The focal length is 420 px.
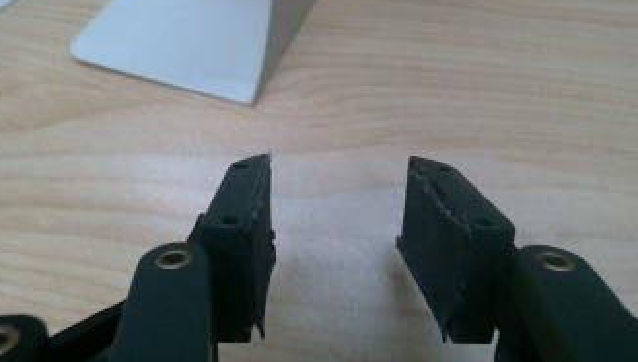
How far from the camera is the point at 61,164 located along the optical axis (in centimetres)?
13.9

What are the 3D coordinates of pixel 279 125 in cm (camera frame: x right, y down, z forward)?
(-1.4, -1.9, 14.4)

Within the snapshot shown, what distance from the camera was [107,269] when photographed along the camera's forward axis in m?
0.119

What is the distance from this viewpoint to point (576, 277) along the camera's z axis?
6.4 cm

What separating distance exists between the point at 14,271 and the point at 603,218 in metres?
0.171

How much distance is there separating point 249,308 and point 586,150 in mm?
118

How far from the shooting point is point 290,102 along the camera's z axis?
15.0 centimetres

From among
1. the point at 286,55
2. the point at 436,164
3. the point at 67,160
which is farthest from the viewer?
the point at 286,55

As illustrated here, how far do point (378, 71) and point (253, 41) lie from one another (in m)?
0.051

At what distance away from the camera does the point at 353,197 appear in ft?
0.424

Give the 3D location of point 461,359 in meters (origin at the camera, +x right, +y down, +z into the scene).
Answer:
(0.035, 0.044, 0.105)

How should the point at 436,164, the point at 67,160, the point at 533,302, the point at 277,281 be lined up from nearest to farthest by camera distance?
the point at 533,302, the point at 436,164, the point at 277,281, the point at 67,160

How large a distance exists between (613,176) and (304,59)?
0.109 meters

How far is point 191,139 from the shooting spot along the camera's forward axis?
0.142m

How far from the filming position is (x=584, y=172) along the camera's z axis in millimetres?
132

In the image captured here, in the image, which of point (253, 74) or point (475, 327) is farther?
point (253, 74)

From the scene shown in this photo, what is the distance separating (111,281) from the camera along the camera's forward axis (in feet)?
0.385

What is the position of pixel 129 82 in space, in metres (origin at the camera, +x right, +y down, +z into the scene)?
(-0.072, -0.037, 0.157)

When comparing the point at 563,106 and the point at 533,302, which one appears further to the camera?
the point at 563,106

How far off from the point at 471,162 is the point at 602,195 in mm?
38

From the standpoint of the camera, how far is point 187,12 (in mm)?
178

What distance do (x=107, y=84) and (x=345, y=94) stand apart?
0.296 feet

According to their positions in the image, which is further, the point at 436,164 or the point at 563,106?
the point at 563,106
